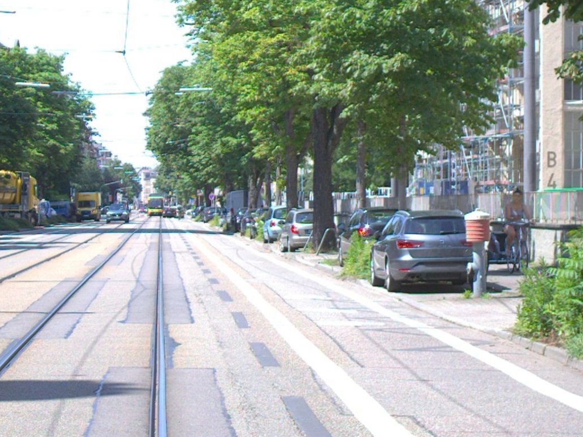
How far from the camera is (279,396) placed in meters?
15.0

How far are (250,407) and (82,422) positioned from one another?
1.70 metres

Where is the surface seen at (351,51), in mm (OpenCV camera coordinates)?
(1235, -3424, 40406)

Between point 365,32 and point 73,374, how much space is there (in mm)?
24009

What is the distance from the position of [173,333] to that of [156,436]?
9980 millimetres

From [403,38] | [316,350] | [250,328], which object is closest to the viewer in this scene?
[316,350]

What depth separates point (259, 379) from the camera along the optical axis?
1653 cm

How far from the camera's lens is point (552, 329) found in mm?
21259

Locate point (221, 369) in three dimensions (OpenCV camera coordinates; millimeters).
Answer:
(-629, 1340, 17420)

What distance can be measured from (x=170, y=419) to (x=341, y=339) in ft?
25.1

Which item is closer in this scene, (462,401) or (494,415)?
(494,415)

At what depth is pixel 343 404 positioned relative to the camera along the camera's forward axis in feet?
48.4

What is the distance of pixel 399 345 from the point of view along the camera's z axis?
2057 cm

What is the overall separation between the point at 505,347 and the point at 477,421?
739 cm

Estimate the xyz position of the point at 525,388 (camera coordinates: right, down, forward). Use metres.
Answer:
(1.99, 1.44, 16.73)

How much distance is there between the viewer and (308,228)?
6416 centimetres

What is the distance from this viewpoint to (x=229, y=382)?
16313mm

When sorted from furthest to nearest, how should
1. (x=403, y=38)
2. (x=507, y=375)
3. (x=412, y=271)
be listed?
(x=403, y=38), (x=412, y=271), (x=507, y=375)

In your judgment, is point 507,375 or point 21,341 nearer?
point 507,375

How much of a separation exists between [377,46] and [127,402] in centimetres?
2603

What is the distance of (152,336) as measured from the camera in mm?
21138

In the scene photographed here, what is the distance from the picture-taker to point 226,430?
508 inches

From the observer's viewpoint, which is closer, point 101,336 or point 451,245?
point 101,336
